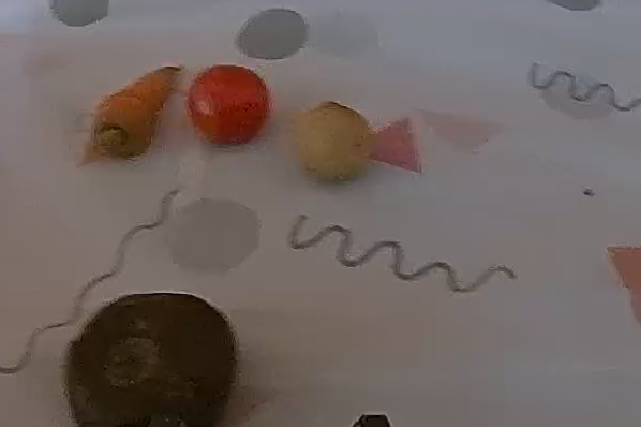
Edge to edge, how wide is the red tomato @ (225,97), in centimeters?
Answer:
2.8 centimeters, roughly.
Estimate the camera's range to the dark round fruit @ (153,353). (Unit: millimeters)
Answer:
It's about 153 millimeters away.
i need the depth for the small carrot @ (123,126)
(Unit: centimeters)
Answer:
About 22.5 centimeters.
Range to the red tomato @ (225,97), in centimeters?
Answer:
Depth: 22.2 centimeters.
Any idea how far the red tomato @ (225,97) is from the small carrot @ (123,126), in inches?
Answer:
Just about 1.5 inches.
